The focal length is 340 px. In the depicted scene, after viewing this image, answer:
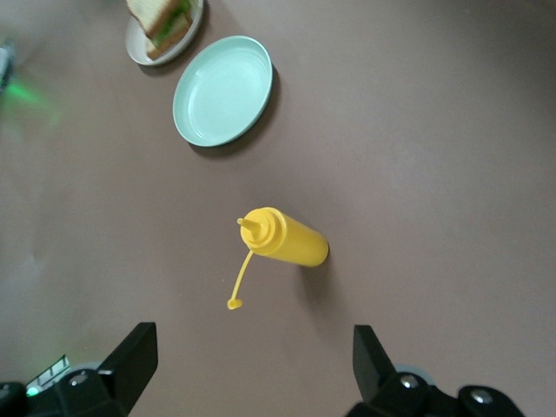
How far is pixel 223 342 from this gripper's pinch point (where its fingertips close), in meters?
0.339

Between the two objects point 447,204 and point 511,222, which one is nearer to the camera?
point 511,222

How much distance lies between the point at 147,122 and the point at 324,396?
56.7cm

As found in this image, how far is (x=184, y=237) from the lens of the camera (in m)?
0.548

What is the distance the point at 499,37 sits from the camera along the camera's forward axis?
399 mm

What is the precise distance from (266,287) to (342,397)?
0.162 meters

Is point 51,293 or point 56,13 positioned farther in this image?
point 56,13

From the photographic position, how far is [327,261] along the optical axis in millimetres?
428

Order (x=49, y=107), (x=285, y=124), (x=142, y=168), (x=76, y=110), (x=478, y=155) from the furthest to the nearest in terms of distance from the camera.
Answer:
(x=49, y=107), (x=76, y=110), (x=142, y=168), (x=285, y=124), (x=478, y=155)

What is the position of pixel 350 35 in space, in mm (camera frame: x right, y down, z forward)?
(104, -259, 494)

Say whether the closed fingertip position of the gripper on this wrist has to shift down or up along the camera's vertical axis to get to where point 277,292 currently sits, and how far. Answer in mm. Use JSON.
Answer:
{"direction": "down", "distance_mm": 50}

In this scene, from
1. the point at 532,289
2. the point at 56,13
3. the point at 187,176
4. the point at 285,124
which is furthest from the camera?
the point at 56,13

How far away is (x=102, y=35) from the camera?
80.8 cm

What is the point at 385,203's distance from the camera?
414 millimetres

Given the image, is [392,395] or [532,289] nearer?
[392,395]

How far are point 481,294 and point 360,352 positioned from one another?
280 mm

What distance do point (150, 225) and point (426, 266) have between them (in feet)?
1.465

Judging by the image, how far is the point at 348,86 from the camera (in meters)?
0.475

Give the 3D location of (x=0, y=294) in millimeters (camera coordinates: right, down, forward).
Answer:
(-627, 190, 746)

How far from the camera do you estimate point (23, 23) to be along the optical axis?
1.026m

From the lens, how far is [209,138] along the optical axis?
1.826ft

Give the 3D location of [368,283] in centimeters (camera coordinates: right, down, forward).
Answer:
(10.5, 8.8, 40.0)

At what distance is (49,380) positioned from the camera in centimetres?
61.3

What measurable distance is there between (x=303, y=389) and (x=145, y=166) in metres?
0.469

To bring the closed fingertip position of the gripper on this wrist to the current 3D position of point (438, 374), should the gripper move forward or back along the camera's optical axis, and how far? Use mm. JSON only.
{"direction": "forward", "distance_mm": 185}

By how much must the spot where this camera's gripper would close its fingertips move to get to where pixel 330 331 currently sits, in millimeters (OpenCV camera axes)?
(72, 88, 243)

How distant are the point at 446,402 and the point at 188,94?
0.610 metres
